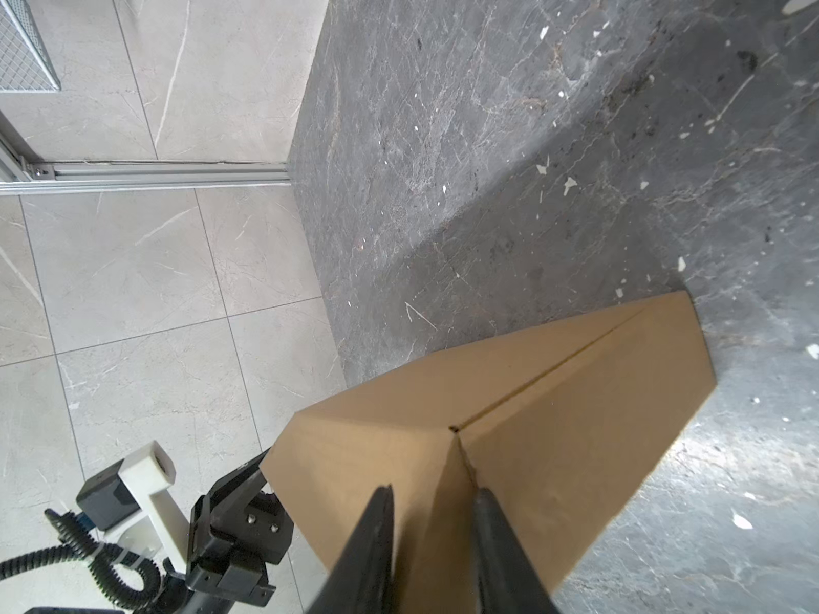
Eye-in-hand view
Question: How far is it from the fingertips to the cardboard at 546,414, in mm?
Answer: 46 millimeters

